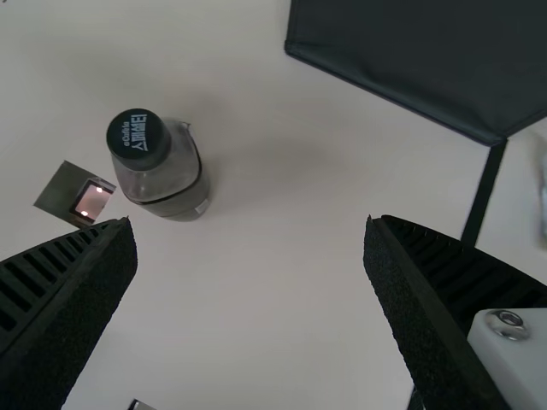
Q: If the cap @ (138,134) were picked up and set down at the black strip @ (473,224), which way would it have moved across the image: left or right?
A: Right.
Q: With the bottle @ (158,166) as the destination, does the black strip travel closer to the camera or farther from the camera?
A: Closer.
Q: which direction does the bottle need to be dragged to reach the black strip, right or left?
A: Right.
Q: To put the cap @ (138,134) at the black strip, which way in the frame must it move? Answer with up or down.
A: Down.
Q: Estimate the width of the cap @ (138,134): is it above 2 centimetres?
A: Yes.
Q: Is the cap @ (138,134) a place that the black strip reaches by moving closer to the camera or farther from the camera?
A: Closer.
